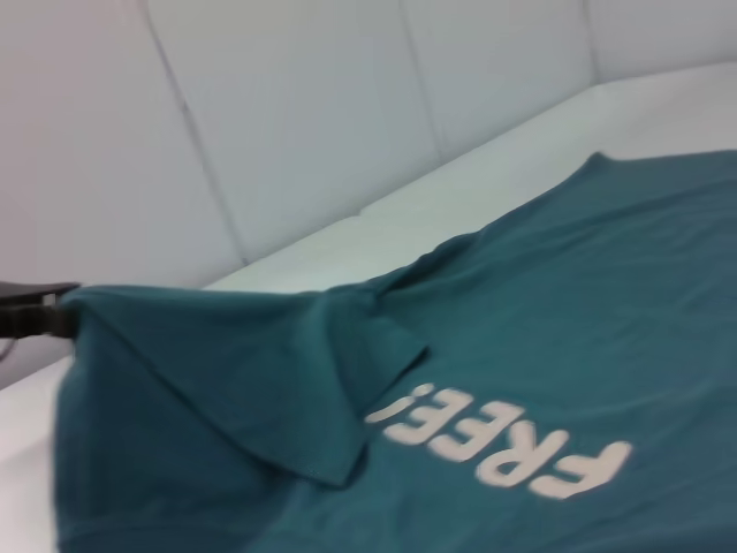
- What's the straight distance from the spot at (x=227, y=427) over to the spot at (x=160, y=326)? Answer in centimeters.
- 7.6 cm
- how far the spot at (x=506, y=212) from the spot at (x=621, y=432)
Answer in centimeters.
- 46.6 cm
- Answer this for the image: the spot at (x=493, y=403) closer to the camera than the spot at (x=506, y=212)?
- yes
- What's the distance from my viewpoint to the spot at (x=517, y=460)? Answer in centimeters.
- 38.2 cm
